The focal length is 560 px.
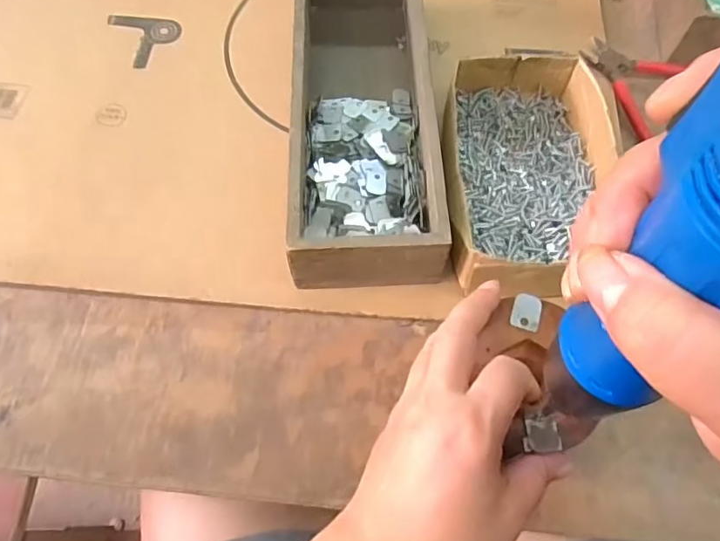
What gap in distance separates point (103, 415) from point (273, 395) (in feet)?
0.350

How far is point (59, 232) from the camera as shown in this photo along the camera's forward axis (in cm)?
40.7

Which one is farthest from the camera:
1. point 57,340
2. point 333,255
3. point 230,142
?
point 230,142

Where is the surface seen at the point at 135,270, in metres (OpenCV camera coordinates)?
(-0.154, 0.000, 0.395)

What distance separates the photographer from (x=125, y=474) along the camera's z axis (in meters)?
0.352

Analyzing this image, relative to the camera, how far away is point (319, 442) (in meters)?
0.363

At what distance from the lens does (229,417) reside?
36.9cm

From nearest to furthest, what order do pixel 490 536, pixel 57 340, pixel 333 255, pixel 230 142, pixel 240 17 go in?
pixel 490 536 < pixel 333 255 < pixel 57 340 < pixel 230 142 < pixel 240 17

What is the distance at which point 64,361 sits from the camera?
385 millimetres

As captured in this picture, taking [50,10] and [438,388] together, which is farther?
[50,10]

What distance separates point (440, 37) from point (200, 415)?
36.8cm

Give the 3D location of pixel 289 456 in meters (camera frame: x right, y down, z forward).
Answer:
(-0.043, 0.116, 0.359)

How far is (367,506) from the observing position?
0.238 metres

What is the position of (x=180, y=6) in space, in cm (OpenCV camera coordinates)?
(-16.1, -23.6, 50.1)

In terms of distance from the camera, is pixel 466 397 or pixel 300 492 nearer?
pixel 466 397

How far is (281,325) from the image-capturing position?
0.395 metres

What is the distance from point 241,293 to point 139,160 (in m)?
0.141

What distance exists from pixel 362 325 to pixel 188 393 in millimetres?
122

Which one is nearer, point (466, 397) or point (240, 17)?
point (466, 397)

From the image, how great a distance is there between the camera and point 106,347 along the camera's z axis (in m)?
0.389

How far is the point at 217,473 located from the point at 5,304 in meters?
0.193

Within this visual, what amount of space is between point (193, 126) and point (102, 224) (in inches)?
4.14

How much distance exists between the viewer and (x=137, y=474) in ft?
1.156
